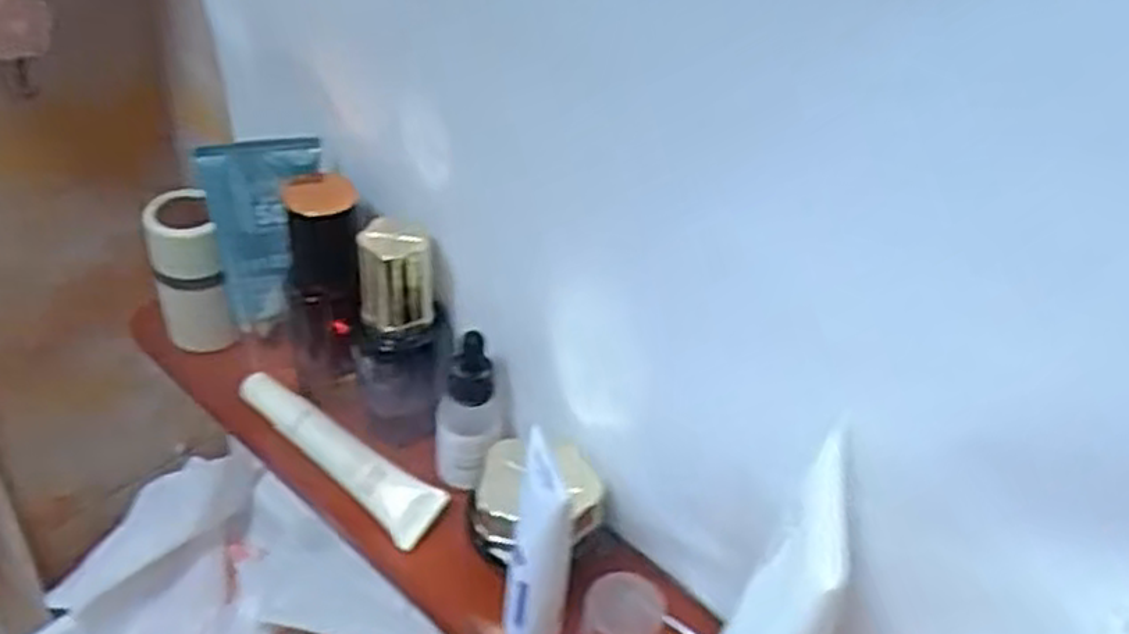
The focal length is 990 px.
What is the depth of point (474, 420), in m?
0.423
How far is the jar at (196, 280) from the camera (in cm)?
49.2
